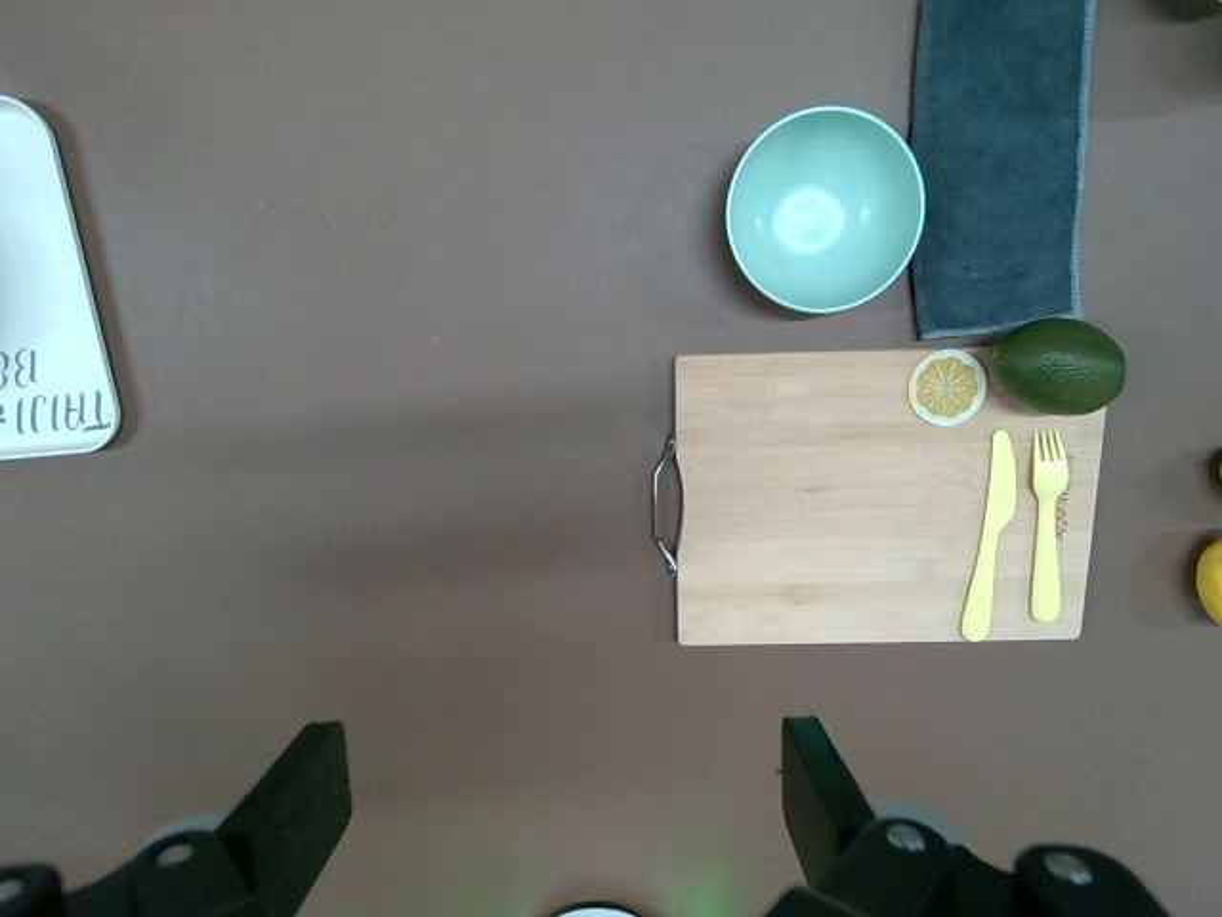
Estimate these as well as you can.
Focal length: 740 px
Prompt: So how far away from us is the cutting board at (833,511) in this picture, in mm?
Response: About 581 millimeters.

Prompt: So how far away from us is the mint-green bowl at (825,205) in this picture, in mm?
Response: About 534 millimeters.

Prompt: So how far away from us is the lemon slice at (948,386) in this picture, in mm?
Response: About 555 millimeters.

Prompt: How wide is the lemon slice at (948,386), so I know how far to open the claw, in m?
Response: About 0.058 meters.

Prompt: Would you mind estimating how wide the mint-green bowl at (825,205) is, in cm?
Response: About 13.2 centimeters.

